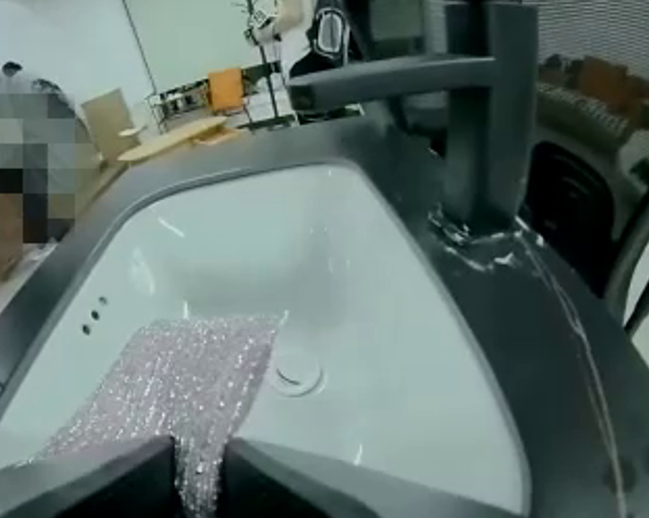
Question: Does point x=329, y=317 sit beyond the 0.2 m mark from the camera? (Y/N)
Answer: Y

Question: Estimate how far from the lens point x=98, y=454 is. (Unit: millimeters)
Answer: 60 mm

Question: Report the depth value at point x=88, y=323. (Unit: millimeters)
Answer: 231 mm

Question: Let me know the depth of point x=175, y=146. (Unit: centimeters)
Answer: 212.7 cm

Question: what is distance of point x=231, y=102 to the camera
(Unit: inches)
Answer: 133.2 in

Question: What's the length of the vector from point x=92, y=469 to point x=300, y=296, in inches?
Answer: 13.8 in

